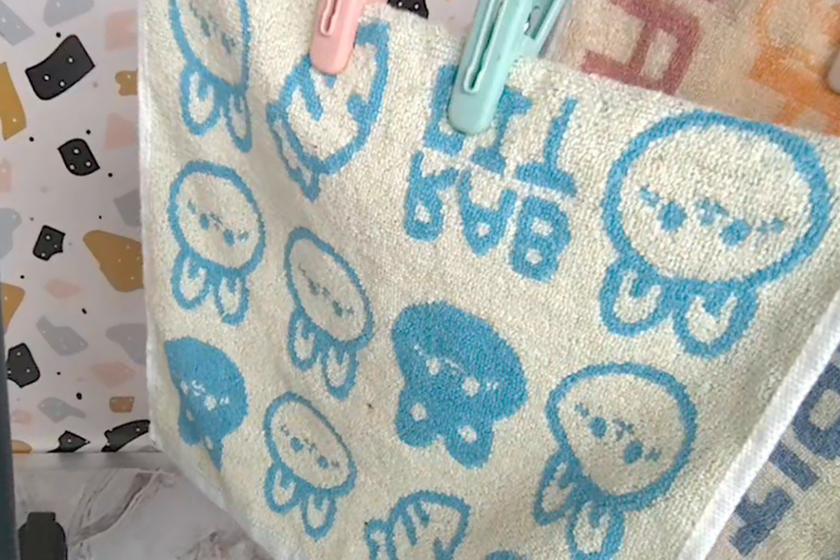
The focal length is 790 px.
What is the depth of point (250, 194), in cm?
31.3
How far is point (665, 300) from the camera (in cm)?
21.4
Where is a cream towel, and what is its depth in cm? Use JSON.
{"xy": [415, 395], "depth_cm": 28.9}
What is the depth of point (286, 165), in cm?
29.0
